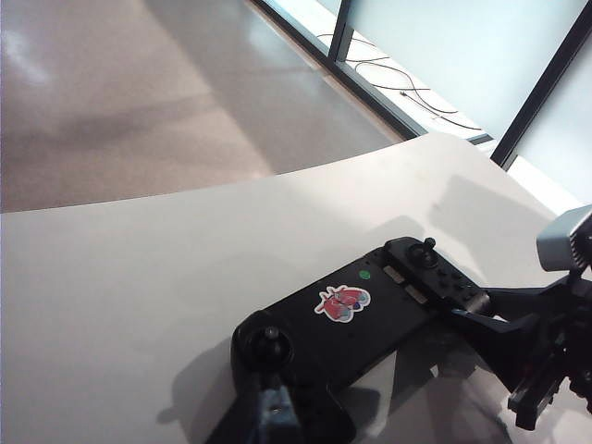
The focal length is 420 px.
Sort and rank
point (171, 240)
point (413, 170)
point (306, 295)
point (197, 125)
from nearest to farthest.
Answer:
point (306, 295) < point (171, 240) < point (413, 170) < point (197, 125)

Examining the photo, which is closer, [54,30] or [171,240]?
[171,240]

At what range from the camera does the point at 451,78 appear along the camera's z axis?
65.05 inches

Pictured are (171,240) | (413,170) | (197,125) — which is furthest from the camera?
(197,125)

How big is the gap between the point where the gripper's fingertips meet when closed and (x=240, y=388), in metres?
0.220

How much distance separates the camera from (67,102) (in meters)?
1.599

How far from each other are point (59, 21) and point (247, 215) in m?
2.165

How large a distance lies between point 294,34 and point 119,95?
1.179 meters

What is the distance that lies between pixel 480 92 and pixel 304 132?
2.296ft

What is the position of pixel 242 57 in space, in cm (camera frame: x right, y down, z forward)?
(-31.4, -85.1, 216.7)

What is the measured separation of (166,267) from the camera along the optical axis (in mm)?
365

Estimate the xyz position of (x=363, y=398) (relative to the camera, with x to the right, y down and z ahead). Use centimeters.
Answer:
(4.5, 13.4, 32.3)

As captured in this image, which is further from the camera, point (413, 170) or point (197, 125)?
point (197, 125)

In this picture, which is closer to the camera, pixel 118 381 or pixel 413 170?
pixel 118 381

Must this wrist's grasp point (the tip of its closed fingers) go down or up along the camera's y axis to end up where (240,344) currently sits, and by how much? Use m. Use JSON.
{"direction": "down", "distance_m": 0.047}

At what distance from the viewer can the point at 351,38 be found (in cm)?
218.1

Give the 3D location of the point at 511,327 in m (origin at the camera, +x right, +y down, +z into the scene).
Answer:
(0.151, 0.076, 0.307)

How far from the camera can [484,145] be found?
178.9 centimetres

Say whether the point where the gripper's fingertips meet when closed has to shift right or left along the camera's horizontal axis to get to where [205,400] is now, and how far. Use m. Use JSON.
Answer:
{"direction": "left", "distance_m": 0.059}

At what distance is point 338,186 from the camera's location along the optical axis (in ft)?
1.639

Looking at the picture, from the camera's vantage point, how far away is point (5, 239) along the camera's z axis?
349 mm

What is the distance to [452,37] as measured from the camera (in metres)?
1.605

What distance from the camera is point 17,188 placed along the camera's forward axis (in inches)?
49.42

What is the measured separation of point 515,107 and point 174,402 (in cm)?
151.0

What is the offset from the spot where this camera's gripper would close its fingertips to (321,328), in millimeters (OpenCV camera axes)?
(23, 44, 228)

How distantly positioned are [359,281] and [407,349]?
0.071m

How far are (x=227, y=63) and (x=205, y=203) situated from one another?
1.853 meters
